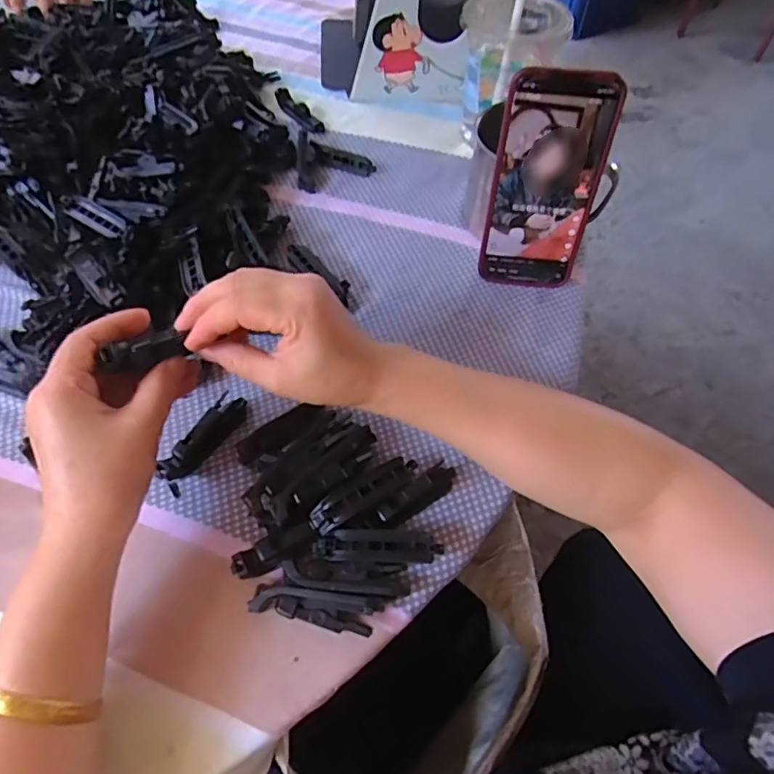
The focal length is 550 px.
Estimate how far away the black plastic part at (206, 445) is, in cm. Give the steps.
Edge pixels: (244, 398), (167, 485)
True size ≈ 7.7 cm
Apparent size = √((244 − 167)² + (485 − 398)²) = 116 px
Depth = focal length × true size ÷ apparent size = 550 × 7.7 ÷ 116 = 36.5 cm
